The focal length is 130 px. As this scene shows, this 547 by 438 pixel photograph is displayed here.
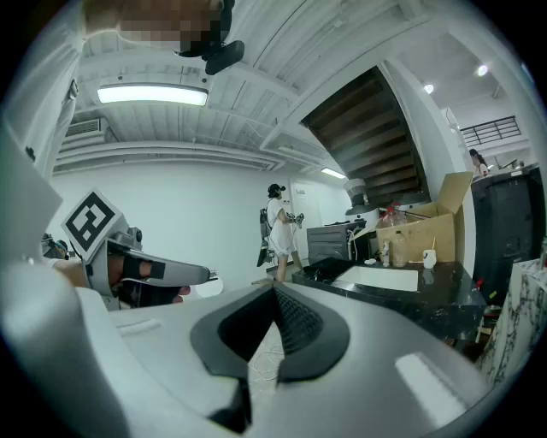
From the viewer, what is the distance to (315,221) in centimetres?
356.8

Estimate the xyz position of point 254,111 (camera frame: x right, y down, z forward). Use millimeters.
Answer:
(-281, -1602, 1615)

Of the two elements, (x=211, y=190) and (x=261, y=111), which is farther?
(x=211, y=190)

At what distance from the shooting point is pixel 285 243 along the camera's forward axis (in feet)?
5.624

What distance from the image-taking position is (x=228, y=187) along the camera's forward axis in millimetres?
2354

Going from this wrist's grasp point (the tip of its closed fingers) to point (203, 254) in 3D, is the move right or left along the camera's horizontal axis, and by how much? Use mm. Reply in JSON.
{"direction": "left", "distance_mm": 1143}

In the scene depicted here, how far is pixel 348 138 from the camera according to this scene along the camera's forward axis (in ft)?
5.509

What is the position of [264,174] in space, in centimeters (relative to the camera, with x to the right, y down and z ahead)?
(-19.2, -97.9, 285.4)

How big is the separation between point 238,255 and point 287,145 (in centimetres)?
230.0

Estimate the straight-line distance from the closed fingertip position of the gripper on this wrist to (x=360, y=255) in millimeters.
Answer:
1483

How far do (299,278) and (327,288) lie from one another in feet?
0.726

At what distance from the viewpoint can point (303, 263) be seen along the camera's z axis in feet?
9.828

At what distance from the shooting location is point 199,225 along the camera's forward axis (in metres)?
1.991

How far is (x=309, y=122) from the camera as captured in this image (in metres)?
1.725

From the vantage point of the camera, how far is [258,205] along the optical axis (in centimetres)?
265.0

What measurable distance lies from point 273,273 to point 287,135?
104.90 inches

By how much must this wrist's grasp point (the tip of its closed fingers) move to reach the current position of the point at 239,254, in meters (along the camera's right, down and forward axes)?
(-0.604, 0.621, 2.182)

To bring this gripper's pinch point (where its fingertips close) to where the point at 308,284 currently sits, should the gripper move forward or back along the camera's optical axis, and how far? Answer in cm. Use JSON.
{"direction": "forward", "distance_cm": 62.8}

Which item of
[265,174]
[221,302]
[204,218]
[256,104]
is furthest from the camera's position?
[265,174]

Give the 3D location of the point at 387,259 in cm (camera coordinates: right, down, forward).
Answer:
(78.2, 28.5, 68.7)

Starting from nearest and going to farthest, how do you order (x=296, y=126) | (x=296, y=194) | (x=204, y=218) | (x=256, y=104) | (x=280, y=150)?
(x=256, y=104) → (x=296, y=126) → (x=204, y=218) → (x=280, y=150) → (x=296, y=194)

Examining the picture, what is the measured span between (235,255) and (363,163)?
2.842 meters

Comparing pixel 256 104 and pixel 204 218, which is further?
pixel 204 218

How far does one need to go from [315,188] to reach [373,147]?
2.219 m

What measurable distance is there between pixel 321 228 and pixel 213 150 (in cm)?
199.2

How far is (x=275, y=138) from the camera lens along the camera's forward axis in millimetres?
2154

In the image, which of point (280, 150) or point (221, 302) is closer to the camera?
point (221, 302)
